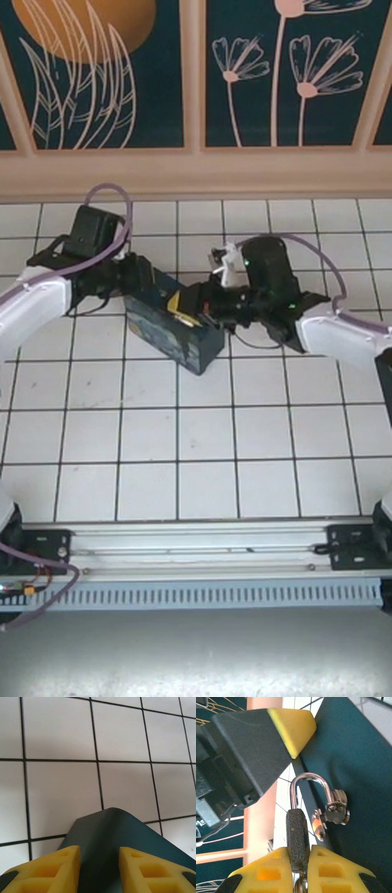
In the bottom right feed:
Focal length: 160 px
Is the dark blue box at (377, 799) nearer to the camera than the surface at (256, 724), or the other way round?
the dark blue box at (377, 799)

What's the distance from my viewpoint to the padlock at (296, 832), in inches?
3.3 inches

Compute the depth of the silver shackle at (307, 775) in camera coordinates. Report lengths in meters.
0.106 meters

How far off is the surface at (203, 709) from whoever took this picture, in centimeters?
52.8 centimeters

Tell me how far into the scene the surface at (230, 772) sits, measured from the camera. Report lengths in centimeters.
11.7 centimeters

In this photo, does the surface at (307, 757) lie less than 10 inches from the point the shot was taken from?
yes

